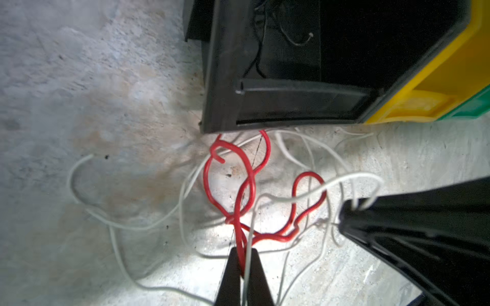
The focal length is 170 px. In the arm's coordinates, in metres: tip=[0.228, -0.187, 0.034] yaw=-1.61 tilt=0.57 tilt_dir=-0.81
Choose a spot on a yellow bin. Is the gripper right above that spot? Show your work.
Yellow bin: pixel (429, 105)
Where the gripper would land: (222, 232)
Error right in the picture ≈ 0.180 m
Error up in the picture ≈ 0.088 m
Picture right, in the arm's axes = (cos(yaw), sin(yaw)) = (cos(-1.61), sin(-1.61)) = (-0.039, -0.999)
Picture up, in the arm's axes = (-sin(yaw), cos(yaw)) = (0.999, -0.039)
Move = error right × picture right + error up × picture up = 0.180 × (-0.039, -0.999) + 0.088 × (0.999, -0.039) = (0.081, -0.183) m
New position = tip + move = (0.228, -0.187) + (0.081, -0.183) = (0.309, -0.370) m
Length of the move = √(0.081² + (-0.183)²) = 0.200 m
Lined up (within 0.02 m)? 0.200 ≥ 0.02, so no
